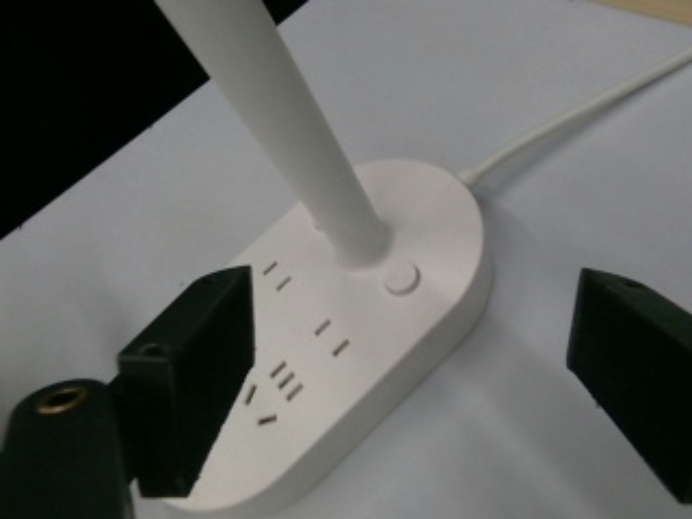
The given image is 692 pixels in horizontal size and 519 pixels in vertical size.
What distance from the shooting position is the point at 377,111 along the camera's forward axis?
0.981ft

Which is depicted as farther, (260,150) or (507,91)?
(260,150)

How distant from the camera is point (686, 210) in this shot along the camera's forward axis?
0.619ft

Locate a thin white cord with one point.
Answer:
(606, 100)

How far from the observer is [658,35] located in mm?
242

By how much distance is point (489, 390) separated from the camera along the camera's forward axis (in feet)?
0.60

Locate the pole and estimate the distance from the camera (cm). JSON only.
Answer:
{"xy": [286, 120], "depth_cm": 13.6}

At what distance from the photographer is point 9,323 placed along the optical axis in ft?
1.08

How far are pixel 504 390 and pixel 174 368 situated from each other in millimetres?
147

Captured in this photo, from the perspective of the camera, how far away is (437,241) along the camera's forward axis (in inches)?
7.56

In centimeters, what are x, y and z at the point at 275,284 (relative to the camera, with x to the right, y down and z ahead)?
(-3.1, 1.1, 21.3)

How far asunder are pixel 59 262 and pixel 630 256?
356 mm

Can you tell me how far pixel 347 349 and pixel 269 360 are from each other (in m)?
0.03

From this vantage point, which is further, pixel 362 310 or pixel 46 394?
pixel 362 310

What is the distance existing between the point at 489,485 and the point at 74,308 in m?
0.27

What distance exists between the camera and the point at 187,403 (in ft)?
0.23

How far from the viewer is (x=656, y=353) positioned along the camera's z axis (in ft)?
0.24

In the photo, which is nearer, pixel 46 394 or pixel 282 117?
pixel 46 394

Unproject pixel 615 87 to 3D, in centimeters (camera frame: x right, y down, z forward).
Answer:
(13.5, -8.7, 22.9)
